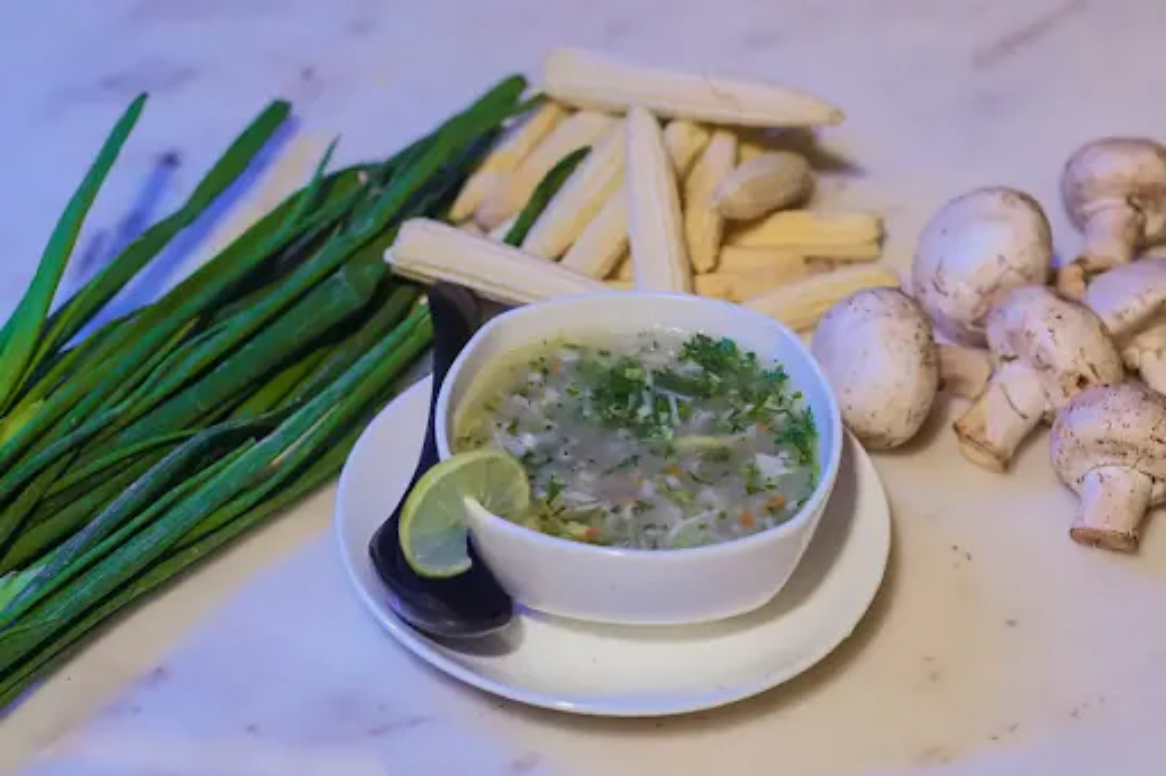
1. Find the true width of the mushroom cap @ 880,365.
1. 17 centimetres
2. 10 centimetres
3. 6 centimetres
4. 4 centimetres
4
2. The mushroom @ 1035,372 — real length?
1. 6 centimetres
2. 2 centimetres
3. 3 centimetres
1
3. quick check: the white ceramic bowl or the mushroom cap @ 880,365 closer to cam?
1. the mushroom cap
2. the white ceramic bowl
2
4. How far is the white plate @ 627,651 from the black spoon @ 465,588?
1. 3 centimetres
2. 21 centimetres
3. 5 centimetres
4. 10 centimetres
3
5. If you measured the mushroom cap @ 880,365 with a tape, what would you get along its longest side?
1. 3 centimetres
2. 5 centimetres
2
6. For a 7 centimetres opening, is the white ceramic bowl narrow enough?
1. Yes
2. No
2
